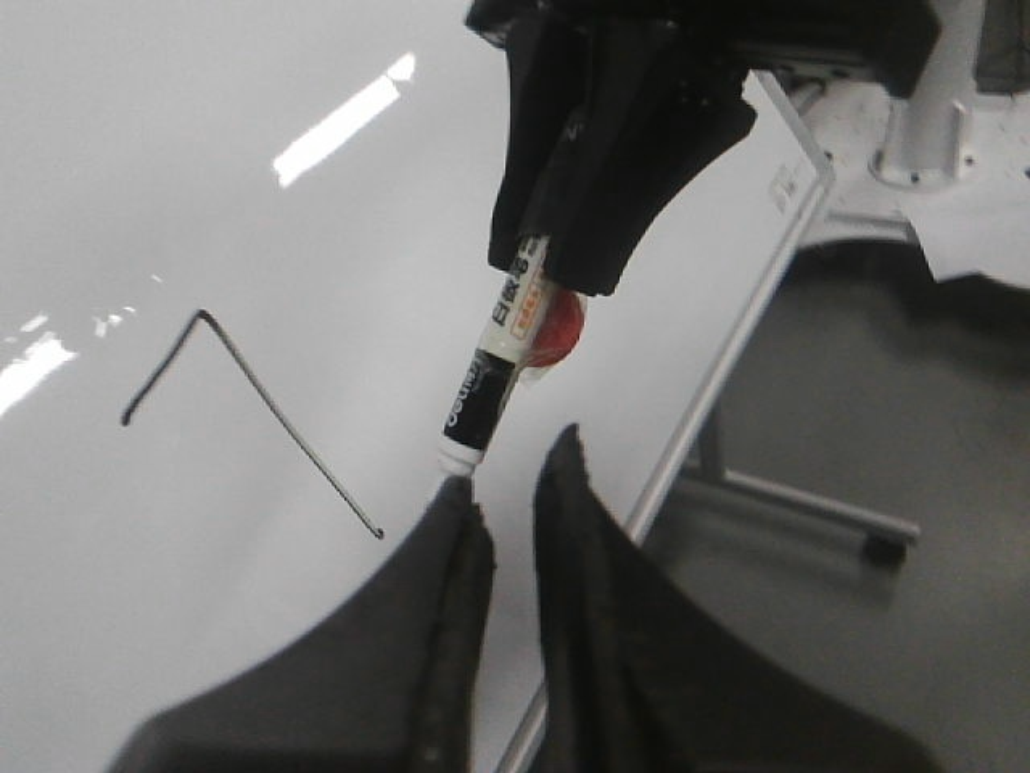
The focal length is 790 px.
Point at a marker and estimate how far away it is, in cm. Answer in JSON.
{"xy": [527, 293], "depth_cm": 22.9}
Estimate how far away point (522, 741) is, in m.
0.420
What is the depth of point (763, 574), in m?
1.285
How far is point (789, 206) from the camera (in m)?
0.722
